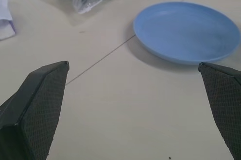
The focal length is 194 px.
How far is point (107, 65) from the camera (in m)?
0.319
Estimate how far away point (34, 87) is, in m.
0.069
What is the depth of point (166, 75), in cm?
29.5
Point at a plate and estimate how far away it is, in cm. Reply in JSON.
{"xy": [187, 32], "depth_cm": 37.0}
